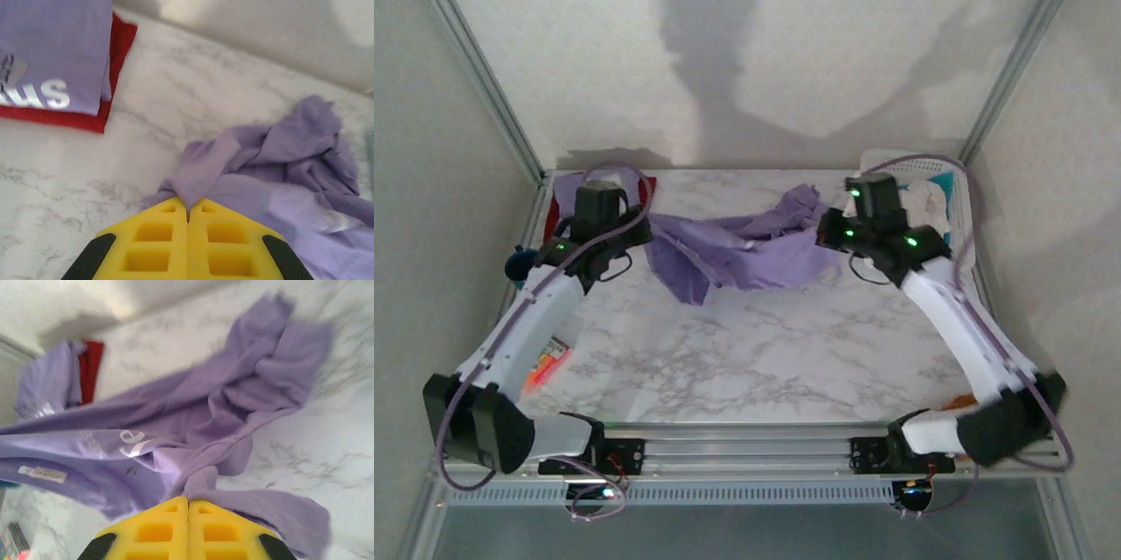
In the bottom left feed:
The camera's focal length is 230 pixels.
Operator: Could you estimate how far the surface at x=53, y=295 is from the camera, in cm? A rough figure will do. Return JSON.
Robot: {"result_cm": 52}
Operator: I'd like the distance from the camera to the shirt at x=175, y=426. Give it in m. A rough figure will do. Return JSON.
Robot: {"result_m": 0.39}
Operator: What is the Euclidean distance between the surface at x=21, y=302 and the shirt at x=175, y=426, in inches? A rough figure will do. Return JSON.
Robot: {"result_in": 20}
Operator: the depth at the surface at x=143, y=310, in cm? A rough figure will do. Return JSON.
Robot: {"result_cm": 55}
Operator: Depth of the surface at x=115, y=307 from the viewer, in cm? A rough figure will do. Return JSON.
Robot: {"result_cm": 55}
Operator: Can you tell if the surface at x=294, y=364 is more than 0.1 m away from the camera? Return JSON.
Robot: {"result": true}
